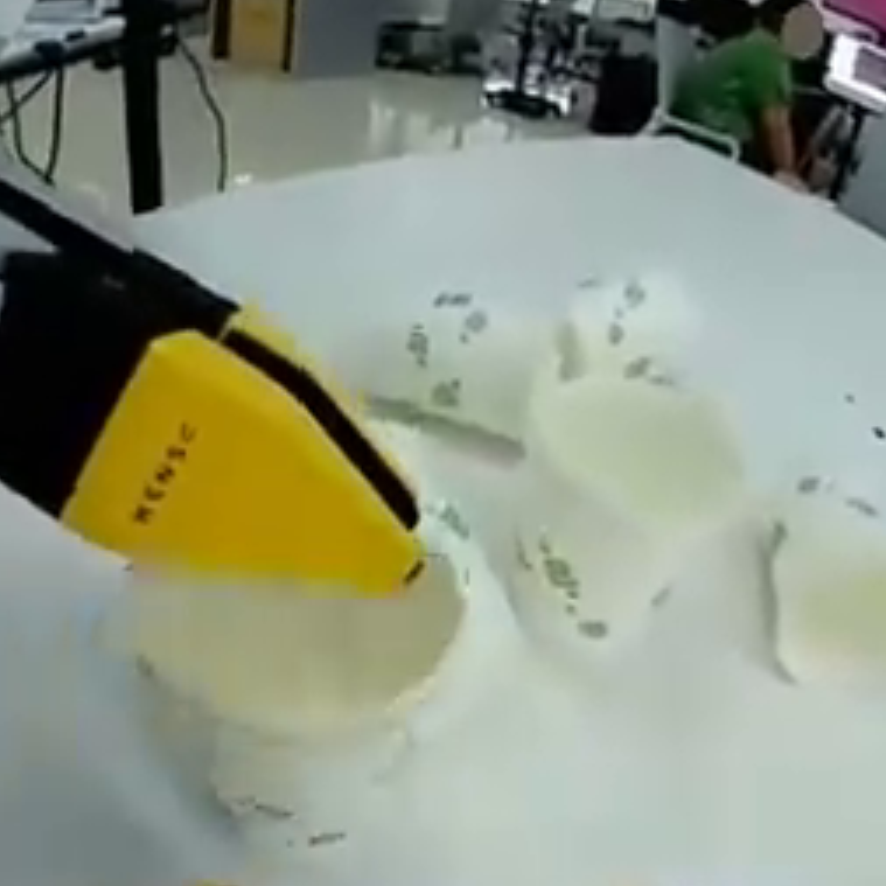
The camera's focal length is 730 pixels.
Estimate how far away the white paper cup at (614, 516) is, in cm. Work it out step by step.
Actual span ~ 6.4 cm
Opposite edges: (520, 500), (714, 533)
Span in pixels = sqrt((714 - 520)**2 + (533 - 500)**2) = 197 px
Depth = focal length * actual span / span in pixels = 730 * 6.4 / 197 = 23.7 cm
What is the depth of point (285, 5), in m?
3.397
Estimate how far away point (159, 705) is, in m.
0.232
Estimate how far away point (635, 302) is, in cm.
35.3
